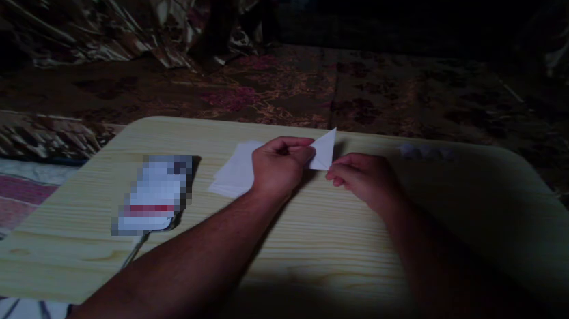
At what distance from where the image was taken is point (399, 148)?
1.317ft

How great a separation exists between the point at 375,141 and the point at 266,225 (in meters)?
0.29

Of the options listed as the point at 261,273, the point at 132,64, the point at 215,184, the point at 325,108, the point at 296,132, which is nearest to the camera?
the point at 261,273

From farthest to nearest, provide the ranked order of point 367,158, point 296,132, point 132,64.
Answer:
point 132,64 → point 296,132 → point 367,158

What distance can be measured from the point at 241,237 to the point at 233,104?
69.0 centimetres

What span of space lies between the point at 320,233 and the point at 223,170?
0.676 feet

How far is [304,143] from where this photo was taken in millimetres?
313

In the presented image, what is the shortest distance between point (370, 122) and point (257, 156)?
1.960 feet

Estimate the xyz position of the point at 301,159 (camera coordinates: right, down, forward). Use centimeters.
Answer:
(2.3, 0.0, 28.7)

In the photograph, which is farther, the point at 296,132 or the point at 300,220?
the point at 296,132

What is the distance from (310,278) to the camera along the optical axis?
0.832ft

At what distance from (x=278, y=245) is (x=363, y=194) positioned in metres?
0.14

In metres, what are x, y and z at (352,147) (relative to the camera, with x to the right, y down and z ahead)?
(0.131, -0.030, 0.408)

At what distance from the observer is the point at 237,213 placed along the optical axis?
0.821 feet

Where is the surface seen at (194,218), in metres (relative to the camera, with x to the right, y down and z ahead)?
(-0.127, 0.112, 0.314)

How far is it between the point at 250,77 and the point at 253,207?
904 mm

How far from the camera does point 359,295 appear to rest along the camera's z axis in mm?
241

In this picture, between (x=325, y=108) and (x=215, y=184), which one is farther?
(x=325, y=108)

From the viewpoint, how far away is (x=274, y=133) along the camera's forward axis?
0.45 m

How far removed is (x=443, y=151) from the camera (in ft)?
1.31

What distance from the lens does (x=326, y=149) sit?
31.7 cm

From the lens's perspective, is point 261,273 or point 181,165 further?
point 181,165

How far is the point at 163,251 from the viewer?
21.9cm
